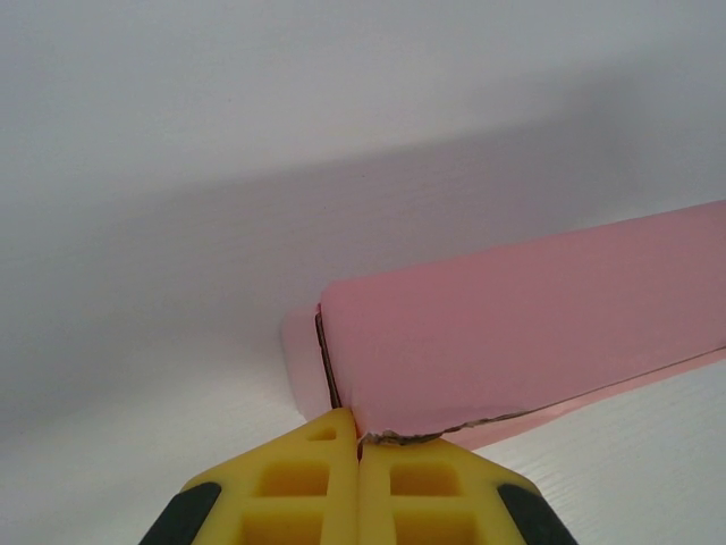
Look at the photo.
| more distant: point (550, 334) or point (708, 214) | Point (708, 214) |
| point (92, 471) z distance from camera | 6.5 inches |
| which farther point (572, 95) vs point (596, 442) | Point (572, 95) |
